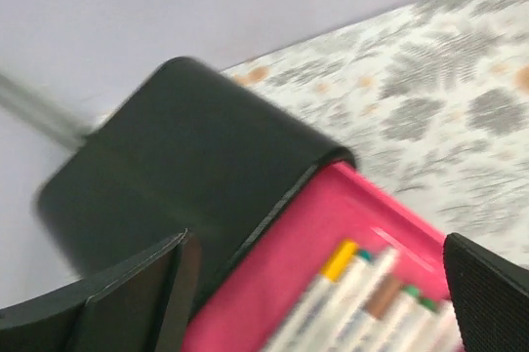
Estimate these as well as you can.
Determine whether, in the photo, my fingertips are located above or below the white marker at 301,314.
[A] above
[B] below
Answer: A
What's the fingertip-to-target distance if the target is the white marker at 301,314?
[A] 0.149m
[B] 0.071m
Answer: A
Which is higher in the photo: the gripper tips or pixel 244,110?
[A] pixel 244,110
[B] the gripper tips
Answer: A
